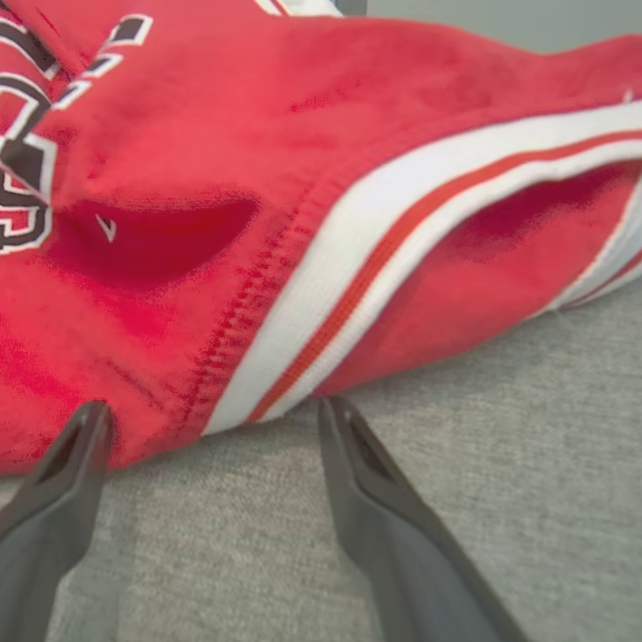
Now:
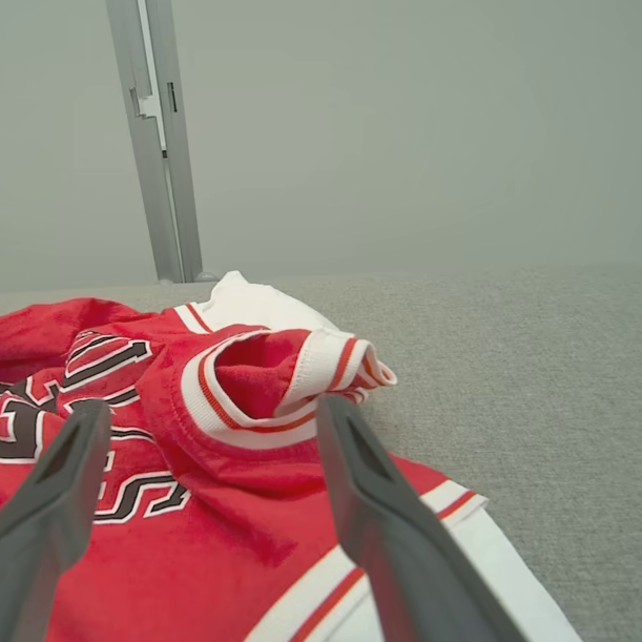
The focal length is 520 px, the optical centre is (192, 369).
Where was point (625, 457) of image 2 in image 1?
out of view
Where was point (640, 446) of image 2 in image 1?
out of view
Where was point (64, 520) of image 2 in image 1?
on the gripper
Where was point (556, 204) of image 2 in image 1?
out of view
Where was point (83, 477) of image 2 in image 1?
on the gripper
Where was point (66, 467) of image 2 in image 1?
on the gripper
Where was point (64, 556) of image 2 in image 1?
on the gripper
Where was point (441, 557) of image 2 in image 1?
on the gripper
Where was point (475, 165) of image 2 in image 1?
out of view
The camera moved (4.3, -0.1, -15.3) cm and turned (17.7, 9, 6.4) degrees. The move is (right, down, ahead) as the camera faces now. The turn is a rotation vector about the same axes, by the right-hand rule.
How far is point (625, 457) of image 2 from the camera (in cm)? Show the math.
In image 1: out of view, so can't triangulate
Depth by eye ≈ 23.1 cm
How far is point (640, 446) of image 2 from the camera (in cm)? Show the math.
In image 1: out of view, so can't triangulate
Depth by eye ≈ 23.7 cm
